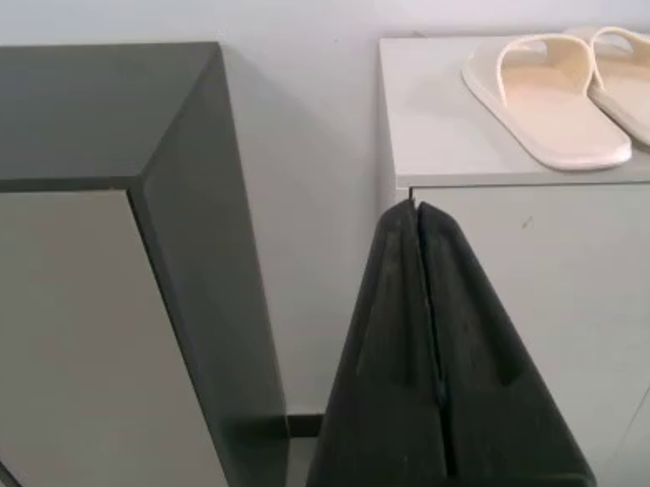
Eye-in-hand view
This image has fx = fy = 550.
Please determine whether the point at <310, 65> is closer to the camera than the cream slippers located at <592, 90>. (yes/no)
No.
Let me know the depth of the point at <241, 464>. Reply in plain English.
The distance between the lens and the point at <241, 464> is 0.743 m.
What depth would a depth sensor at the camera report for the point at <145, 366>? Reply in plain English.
The distance from the camera to the point at <145, 366> is 0.563 m.
